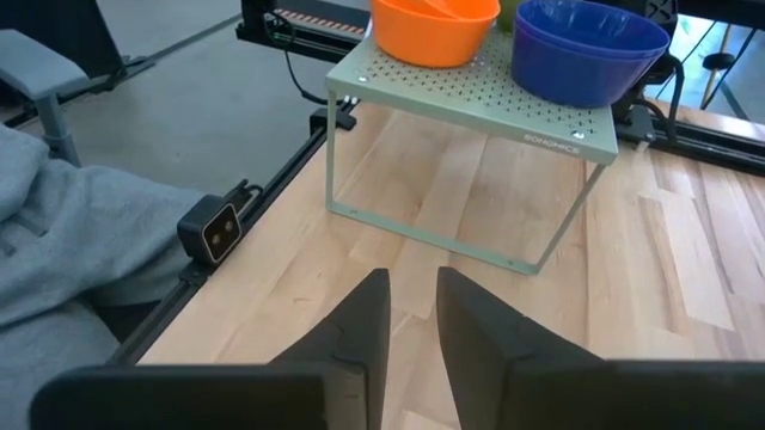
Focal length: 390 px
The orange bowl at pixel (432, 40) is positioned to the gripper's right.
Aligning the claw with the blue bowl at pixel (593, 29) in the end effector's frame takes 185 mm to the right and 95 mm up.
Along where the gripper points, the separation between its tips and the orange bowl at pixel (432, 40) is 250 mm.
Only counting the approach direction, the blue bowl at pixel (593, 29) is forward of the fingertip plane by 295 mm.
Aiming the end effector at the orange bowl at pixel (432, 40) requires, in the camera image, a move up.
